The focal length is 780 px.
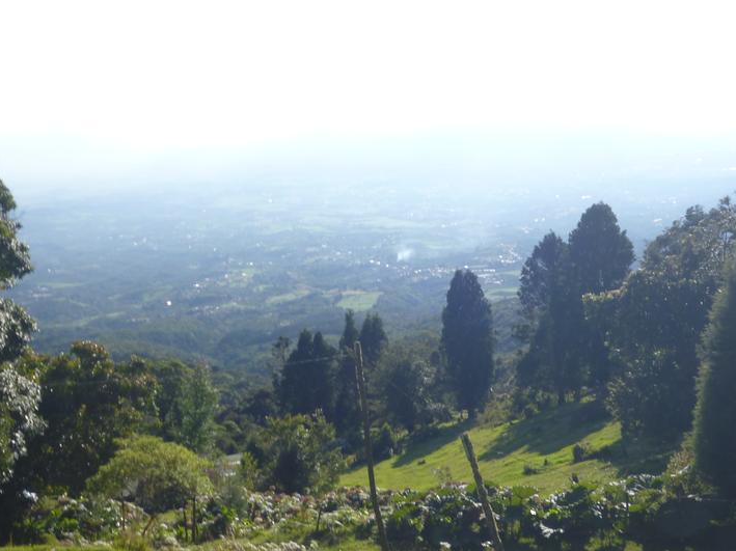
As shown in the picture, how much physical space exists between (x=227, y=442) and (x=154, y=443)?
33644mm

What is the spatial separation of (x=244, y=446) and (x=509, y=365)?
26.8 metres

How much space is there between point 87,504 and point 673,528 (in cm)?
1257

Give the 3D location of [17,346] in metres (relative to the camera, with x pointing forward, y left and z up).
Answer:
(16.87, 7.38, -1.51)

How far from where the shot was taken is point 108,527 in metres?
15.9

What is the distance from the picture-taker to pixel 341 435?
51730 mm

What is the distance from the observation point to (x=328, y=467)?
2826cm

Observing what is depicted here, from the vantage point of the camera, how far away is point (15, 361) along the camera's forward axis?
17317mm

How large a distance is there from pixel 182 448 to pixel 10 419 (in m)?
4.08

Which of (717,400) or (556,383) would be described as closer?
(717,400)

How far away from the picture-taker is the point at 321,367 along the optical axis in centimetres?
5091

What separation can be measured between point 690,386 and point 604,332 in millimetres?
9190

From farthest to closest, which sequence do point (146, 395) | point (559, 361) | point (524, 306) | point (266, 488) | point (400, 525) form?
1. point (524, 306)
2. point (559, 361)
3. point (266, 488)
4. point (146, 395)
5. point (400, 525)

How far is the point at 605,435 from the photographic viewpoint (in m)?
32.6

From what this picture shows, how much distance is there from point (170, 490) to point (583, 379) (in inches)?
1167

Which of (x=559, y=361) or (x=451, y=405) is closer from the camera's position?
(x=559, y=361)

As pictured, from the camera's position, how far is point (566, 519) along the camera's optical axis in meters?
16.3

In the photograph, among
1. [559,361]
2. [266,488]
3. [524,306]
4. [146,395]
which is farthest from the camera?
[524,306]

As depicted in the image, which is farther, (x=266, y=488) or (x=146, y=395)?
(x=266, y=488)

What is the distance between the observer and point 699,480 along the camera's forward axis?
17.2m

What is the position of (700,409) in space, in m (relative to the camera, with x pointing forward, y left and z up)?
(17.39, -7.63, -3.07)

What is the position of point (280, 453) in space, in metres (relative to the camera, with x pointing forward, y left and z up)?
(27.66, 3.09, -6.36)

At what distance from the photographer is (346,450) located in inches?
1914
